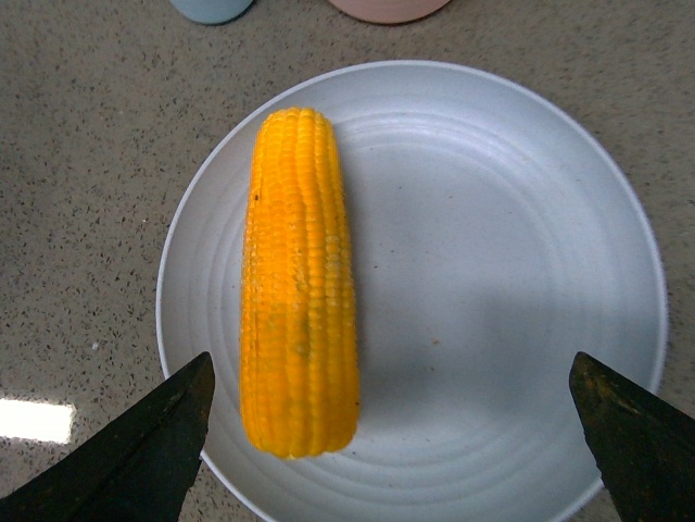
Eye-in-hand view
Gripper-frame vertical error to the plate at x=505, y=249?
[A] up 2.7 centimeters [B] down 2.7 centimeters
B

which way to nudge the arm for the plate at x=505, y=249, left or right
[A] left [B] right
B

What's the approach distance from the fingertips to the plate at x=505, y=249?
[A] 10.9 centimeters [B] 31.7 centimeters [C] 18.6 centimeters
A

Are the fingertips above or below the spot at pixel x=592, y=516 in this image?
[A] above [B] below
A

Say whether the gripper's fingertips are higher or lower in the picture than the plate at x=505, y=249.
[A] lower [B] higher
A

